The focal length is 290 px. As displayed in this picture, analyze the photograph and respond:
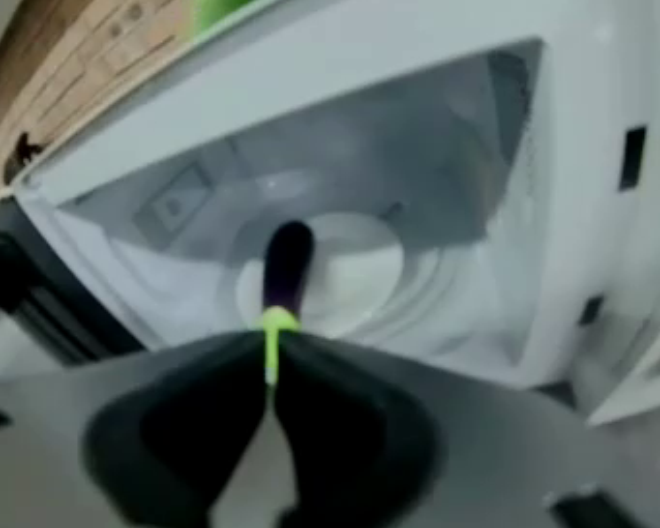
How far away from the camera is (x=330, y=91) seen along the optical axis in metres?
0.07

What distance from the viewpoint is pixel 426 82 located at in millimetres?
268

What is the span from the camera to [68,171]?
4.49 inches

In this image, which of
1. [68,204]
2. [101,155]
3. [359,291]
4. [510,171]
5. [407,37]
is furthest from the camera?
[359,291]

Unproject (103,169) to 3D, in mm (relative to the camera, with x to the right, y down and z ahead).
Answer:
(-109, -42, 109)

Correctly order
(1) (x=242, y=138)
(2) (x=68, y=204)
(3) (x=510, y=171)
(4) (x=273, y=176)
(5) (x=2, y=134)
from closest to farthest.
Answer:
(3) (x=510, y=171)
(2) (x=68, y=204)
(1) (x=242, y=138)
(4) (x=273, y=176)
(5) (x=2, y=134)

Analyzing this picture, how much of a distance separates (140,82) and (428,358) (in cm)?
21.5

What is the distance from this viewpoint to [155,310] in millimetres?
247

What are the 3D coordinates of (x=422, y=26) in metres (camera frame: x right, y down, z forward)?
(0.026, -0.056, 0.056)

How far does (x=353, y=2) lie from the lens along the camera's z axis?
0.05 metres

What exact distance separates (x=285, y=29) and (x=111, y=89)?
66.8 cm

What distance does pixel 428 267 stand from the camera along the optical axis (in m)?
0.24

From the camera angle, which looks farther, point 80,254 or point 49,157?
point 80,254

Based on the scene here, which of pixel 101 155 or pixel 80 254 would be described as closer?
pixel 101 155

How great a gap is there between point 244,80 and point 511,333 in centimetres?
20.0

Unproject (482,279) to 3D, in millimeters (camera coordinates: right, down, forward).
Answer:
(116, 15, 222)

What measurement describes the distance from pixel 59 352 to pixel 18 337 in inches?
1.43

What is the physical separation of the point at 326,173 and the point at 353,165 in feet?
0.13

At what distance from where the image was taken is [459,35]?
57mm

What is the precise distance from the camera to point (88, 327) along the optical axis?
19.5 cm

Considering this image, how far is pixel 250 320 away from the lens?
254mm

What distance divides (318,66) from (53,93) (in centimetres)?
88.7

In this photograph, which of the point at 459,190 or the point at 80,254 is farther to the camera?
the point at 459,190
